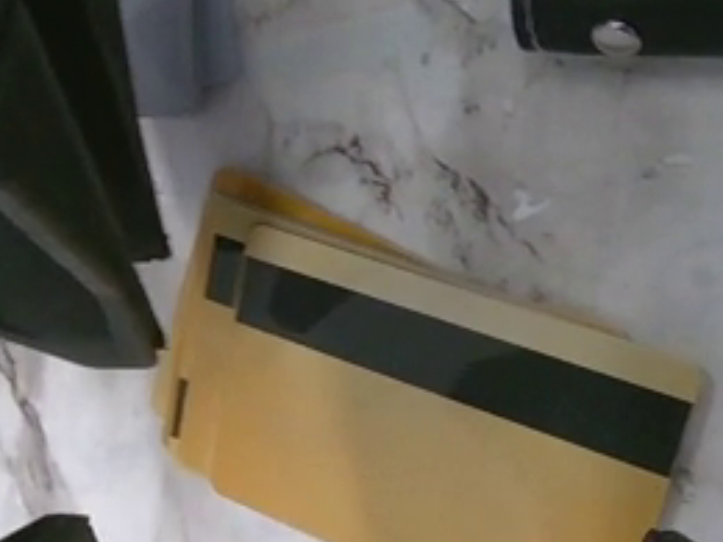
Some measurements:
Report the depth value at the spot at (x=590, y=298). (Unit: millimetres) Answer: 177
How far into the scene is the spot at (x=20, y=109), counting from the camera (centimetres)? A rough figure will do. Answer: 12
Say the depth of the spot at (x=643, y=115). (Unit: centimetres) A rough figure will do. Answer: 17
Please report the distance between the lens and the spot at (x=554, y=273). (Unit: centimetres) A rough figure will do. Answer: 18
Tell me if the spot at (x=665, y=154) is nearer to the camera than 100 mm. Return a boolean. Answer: false
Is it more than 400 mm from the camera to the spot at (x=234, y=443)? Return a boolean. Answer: false
